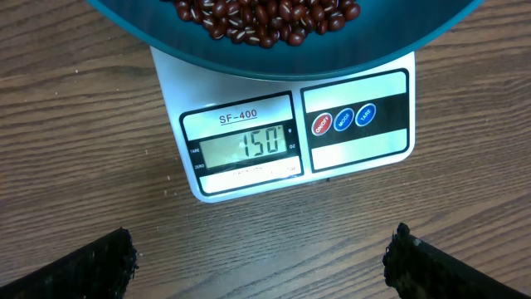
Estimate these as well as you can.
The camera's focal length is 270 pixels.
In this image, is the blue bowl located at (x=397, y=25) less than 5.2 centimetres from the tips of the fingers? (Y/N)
N
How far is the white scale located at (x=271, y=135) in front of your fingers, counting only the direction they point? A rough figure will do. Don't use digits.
nine centimetres
